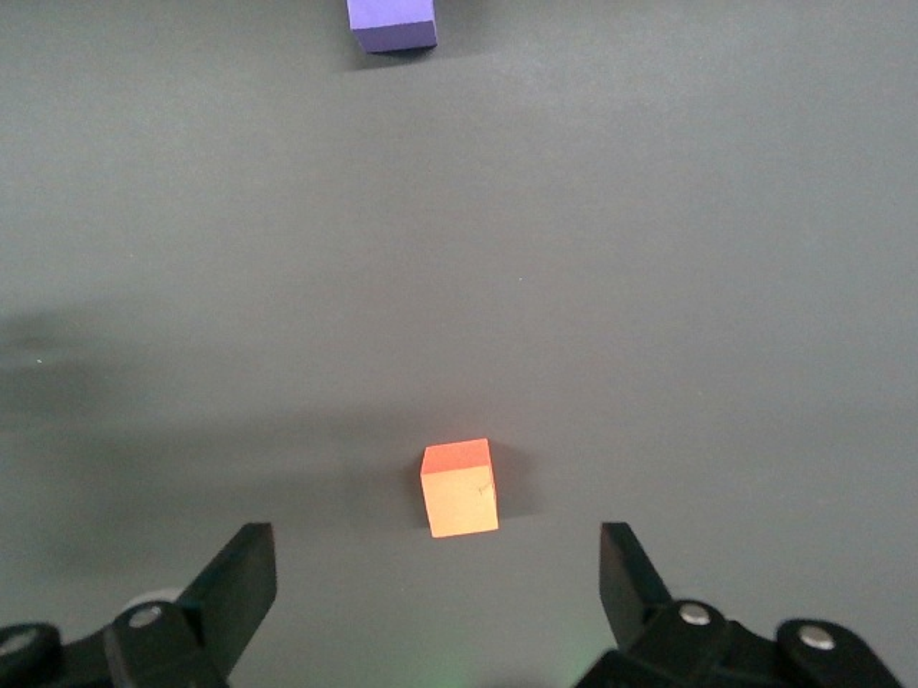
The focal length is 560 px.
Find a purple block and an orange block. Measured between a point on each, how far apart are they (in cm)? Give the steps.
Purple block: at (390, 22), depth ≈ 40.7 cm
Orange block: at (459, 488), depth ≈ 49.2 cm
Offset across the image ≈ 36.9 cm
Depth offset = 49.2 - 40.7 = 8.5 cm
Distance = √(offset across the image² + depth offset²) = √(36.9² + 8.5²) = 37.9 cm
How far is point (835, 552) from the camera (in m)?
0.56
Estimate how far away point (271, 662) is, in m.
0.60
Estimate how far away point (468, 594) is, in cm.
58.1
